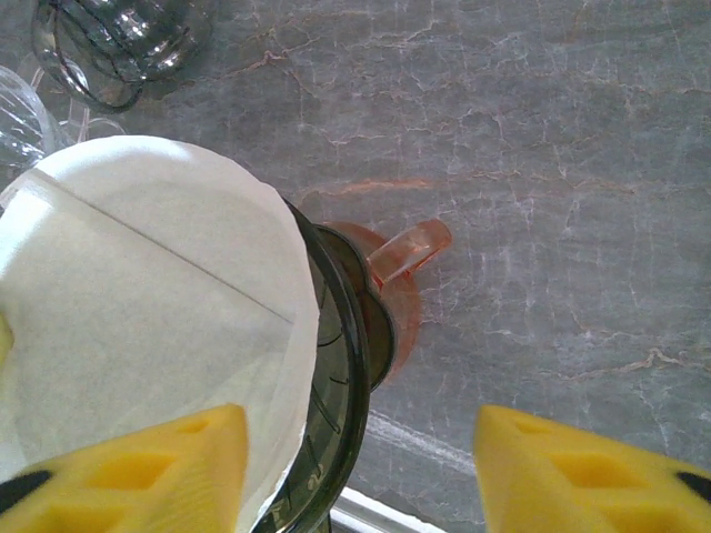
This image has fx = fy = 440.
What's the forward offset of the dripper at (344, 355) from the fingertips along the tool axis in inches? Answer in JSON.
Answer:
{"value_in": 0.6}
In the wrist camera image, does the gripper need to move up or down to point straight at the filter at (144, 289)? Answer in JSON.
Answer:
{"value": "up"}
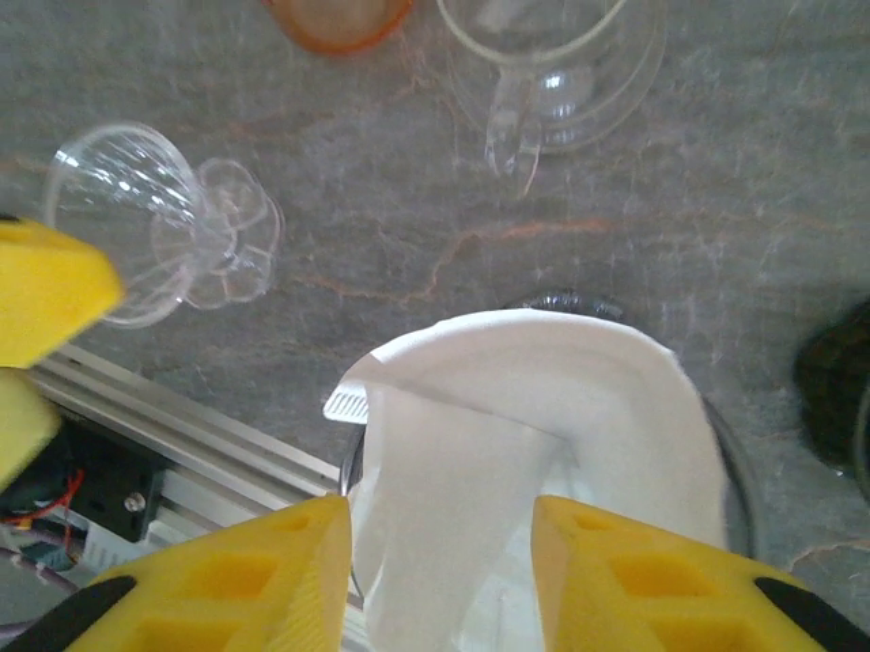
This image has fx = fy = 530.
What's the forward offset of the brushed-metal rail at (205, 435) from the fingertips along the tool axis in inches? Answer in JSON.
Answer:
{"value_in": 9.0}
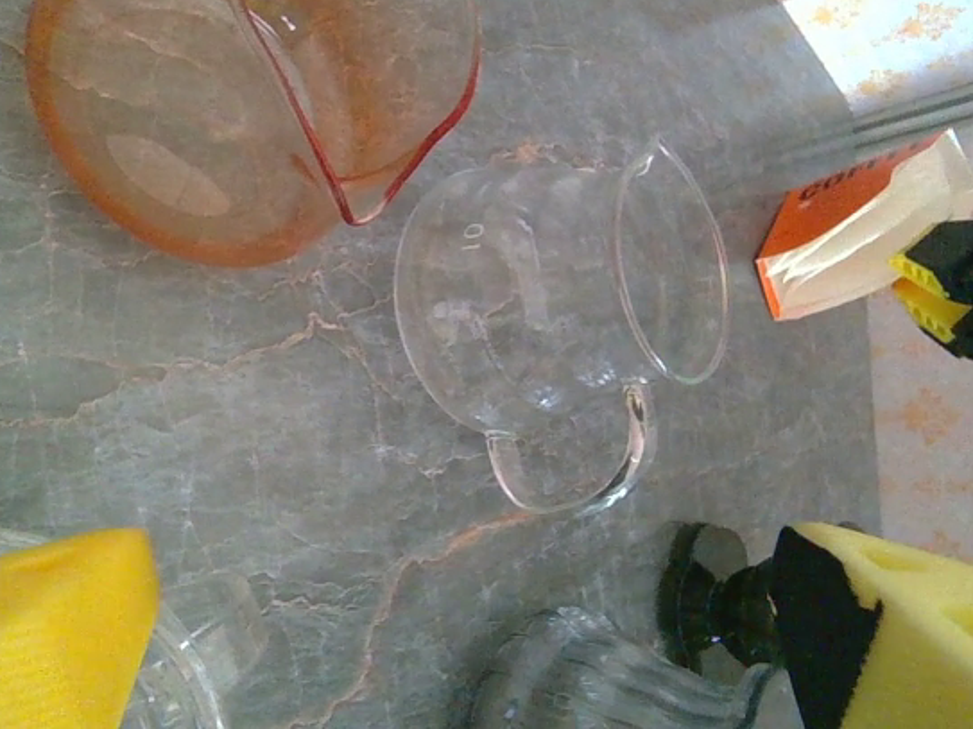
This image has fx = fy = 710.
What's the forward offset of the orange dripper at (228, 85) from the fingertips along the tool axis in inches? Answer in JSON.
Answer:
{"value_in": 6.5}
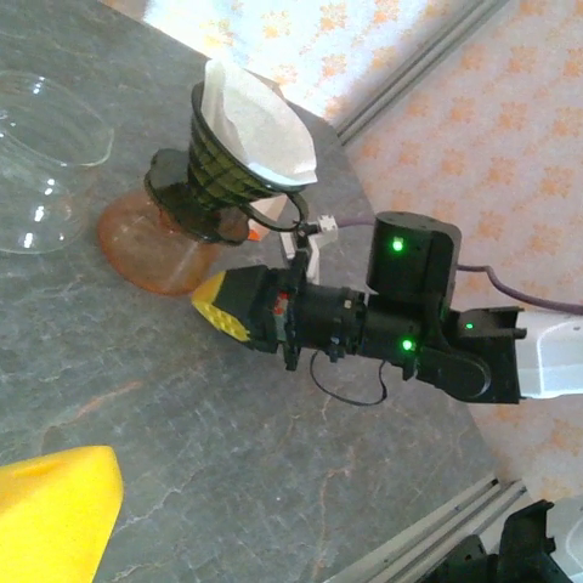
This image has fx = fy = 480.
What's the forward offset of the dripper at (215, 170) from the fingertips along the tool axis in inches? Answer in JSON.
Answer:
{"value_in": 10.5}
